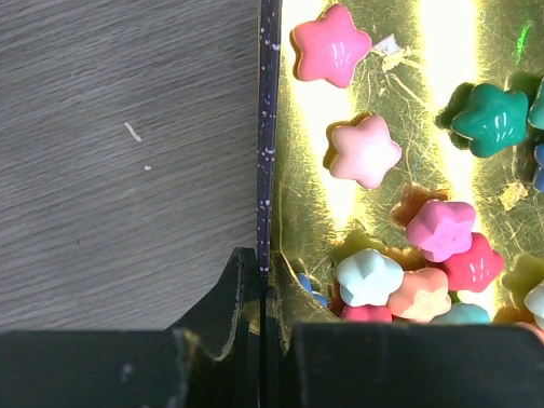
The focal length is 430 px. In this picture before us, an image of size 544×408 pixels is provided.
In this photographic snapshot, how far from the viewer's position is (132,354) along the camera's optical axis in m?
0.03

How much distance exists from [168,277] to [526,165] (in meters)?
0.17

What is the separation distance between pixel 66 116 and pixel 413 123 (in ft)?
0.52

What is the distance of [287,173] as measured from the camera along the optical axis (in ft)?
0.59

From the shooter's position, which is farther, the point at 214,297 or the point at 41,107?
the point at 41,107

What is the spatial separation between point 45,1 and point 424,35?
0.547 feet

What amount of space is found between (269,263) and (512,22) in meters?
0.14

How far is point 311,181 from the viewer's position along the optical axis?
0.18m

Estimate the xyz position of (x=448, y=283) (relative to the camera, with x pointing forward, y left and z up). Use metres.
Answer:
(0.184, -0.077, -0.035)

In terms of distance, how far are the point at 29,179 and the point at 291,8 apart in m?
0.14

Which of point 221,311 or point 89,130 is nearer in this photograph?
point 221,311

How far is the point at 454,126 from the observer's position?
178 millimetres

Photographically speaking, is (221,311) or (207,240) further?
(207,240)

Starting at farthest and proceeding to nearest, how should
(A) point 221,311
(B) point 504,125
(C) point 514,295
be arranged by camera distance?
(C) point 514,295, (B) point 504,125, (A) point 221,311

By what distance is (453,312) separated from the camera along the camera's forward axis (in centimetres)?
18.6

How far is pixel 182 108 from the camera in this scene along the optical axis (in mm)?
197

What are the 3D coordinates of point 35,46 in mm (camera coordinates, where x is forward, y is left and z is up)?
(193, 108, 72)

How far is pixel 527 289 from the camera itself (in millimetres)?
195

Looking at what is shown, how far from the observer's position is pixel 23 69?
0.635ft

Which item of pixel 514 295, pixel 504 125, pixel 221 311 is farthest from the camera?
pixel 514 295

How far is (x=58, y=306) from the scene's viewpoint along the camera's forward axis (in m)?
0.21

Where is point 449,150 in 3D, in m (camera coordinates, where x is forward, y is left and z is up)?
(0.182, -0.076, 0.023)

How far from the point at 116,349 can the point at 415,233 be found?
16.5cm
